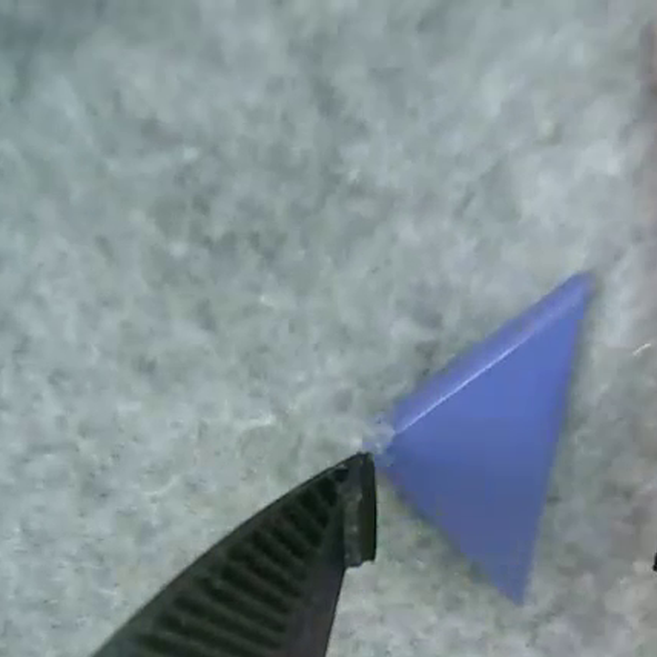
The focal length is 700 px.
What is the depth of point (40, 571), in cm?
14.5
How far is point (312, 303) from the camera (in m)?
0.12
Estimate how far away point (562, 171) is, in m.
0.12
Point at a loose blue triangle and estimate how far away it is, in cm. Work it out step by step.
Pixel: (491, 438)
Endpoints: (397, 402), (558, 438)
Size in the image = √((558 − 397)² + (438 − 402)²) = 165 px
Real size ≈ 2.9 cm
Distance from the camera = focal length × real size ÷ size in the image = 700 × 2.9 ÷ 165 = 12.3 cm
